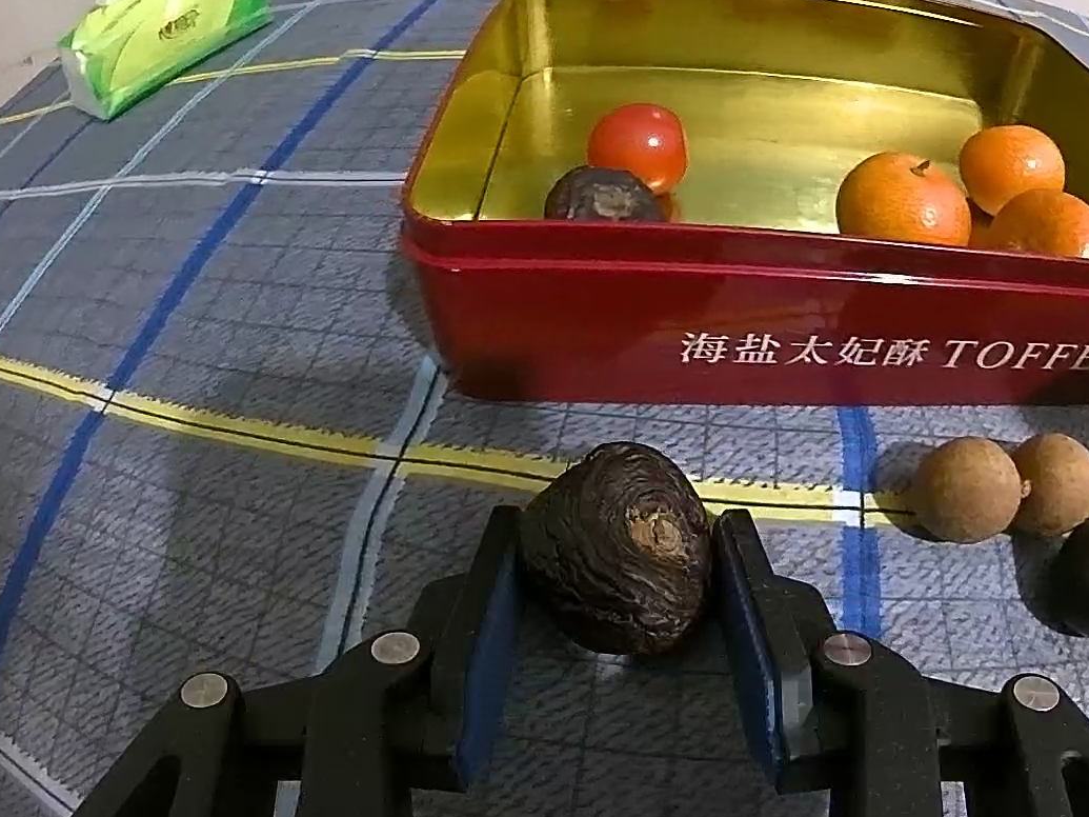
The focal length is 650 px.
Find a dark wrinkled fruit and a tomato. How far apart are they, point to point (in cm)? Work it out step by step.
Dark wrinkled fruit: at (617, 535), depth ≈ 10.1 cm
Tomato: at (641, 140), depth ≈ 18.3 cm
Offset across the image ≈ 9.2 cm
Depth offset = 18.3 − 10.1 = 8.2 cm
Total distance = √(offset across the image² + depth offset²) = √(9.2² + 8.2²) = 12.3 cm
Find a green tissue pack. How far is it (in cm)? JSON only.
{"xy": [173, 2], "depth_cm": 27.6}
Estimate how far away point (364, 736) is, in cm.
5.9
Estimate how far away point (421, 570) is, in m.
0.124
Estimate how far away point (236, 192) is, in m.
0.214
